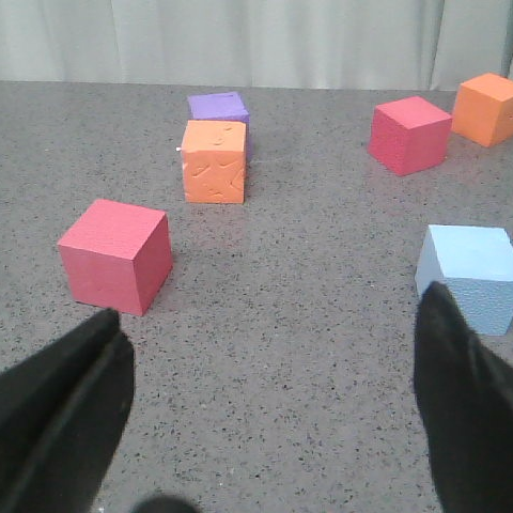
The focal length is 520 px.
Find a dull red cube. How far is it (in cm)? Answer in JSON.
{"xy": [117, 259], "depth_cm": 37.9}
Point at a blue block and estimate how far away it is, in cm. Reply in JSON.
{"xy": [472, 259], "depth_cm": 38.8}
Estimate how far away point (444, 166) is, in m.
0.602
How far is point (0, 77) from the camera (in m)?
0.757
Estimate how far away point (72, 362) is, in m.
0.086
